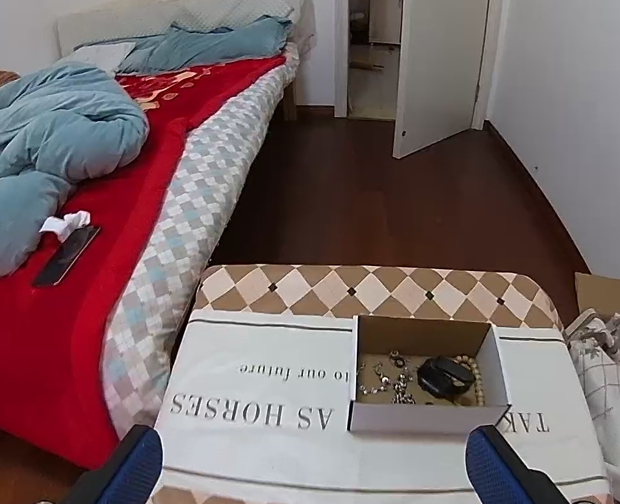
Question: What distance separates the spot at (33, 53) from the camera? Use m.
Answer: About 1.93 m.

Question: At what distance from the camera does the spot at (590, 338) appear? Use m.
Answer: About 0.81 m.

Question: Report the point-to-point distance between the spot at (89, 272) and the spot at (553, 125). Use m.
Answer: About 1.79 m.

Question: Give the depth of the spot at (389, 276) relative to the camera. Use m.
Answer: About 0.63 m.

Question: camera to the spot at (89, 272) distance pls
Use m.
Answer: About 0.58 m.

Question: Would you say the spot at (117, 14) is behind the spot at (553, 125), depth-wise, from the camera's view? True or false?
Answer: True.

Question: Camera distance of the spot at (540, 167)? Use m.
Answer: About 1.64 m.

